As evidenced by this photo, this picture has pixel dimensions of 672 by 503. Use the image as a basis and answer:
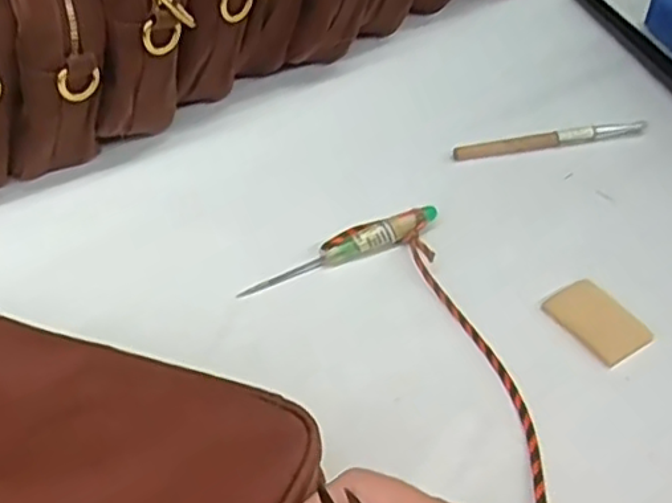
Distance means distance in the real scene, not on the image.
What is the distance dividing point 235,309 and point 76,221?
12.9 cm

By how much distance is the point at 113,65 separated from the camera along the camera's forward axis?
1.381 ft

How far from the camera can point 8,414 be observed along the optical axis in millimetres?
260

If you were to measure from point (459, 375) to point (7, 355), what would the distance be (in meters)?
0.20

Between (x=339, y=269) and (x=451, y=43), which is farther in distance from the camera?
(x=451, y=43)

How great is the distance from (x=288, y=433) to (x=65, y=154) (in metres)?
0.25

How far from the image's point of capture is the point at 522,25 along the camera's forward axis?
596mm

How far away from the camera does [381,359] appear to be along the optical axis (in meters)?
0.36

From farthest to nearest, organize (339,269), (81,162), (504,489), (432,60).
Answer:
1. (432,60)
2. (81,162)
3. (339,269)
4. (504,489)

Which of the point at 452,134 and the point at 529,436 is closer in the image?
the point at 529,436

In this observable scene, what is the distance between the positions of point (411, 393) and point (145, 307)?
140mm

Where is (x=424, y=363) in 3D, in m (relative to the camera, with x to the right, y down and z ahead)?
(0.043, 0.054, 0.361)

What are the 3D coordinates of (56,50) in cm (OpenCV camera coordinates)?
(-14.5, -10.4, 39.1)

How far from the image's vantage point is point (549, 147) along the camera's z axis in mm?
475

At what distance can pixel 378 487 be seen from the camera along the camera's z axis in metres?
0.23

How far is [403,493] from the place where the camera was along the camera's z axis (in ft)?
0.76

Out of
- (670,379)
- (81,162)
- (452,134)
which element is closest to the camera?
(670,379)

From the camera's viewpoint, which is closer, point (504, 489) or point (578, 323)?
point (504, 489)

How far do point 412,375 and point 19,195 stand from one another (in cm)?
26.0

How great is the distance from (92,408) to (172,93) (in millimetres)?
246

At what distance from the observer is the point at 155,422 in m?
0.26

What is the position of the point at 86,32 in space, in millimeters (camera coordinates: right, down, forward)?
(-134, -118, 407)

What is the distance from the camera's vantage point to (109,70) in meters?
0.42
